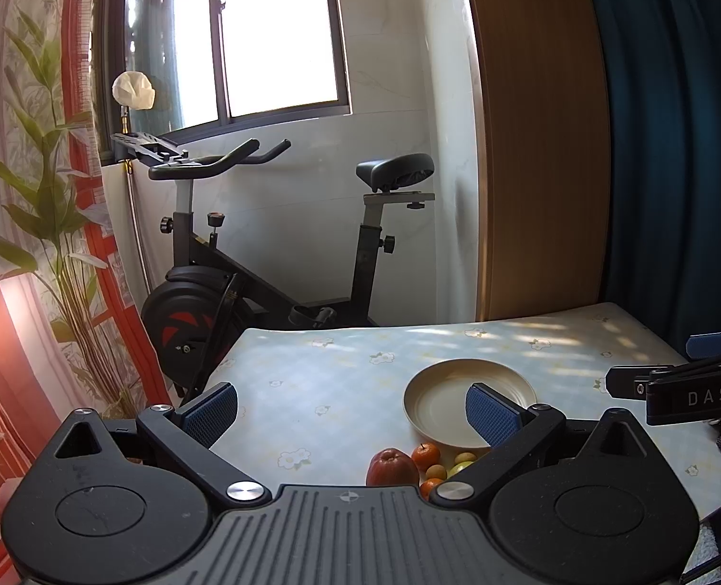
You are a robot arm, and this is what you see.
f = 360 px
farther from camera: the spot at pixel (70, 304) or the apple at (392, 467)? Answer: the spot at pixel (70, 304)
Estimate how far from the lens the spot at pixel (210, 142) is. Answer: 113.8 centimeters
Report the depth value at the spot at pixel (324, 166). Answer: 118.5 centimeters
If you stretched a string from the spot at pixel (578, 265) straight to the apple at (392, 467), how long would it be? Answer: 63.8 centimeters
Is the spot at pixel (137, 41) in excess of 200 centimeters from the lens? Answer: no
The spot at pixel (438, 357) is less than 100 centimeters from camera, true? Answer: yes
